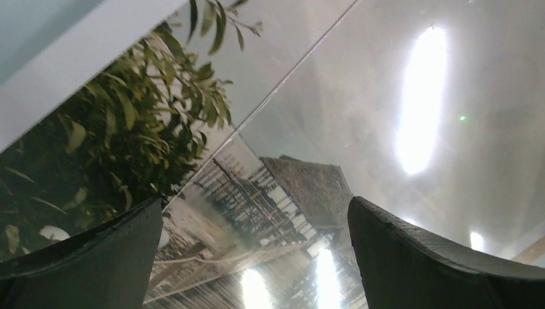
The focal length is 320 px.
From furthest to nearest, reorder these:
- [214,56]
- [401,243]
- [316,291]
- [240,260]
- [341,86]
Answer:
[316,291], [240,260], [341,86], [214,56], [401,243]

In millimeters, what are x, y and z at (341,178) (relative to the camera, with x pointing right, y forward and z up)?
(37, 178, -13)

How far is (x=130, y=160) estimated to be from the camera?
137mm

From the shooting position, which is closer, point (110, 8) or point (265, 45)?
point (110, 8)

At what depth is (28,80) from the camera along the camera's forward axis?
113 millimetres

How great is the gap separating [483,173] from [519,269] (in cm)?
17.0

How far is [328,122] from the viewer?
162 mm

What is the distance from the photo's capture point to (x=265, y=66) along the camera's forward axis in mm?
141

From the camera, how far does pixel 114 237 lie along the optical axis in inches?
3.83

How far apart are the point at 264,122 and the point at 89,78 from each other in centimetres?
7.4

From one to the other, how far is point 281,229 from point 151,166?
7.8cm

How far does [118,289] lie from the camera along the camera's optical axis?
0.100m

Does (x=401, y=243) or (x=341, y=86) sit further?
(x=341, y=86)

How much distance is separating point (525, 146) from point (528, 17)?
83mm

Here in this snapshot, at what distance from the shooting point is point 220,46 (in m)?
0.131

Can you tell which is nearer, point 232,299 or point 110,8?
point 110,8

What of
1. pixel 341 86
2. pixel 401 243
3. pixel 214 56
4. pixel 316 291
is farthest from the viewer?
pixel 316 291

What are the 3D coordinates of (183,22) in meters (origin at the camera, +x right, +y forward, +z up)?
(-0.034, 0.124, 0.050)

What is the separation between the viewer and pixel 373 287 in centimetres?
11.8

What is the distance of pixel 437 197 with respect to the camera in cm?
21.0

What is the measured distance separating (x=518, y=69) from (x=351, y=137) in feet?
0.349

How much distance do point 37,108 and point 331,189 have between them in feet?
0.461

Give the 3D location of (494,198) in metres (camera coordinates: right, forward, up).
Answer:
(0.152, 0.227, -0.030)
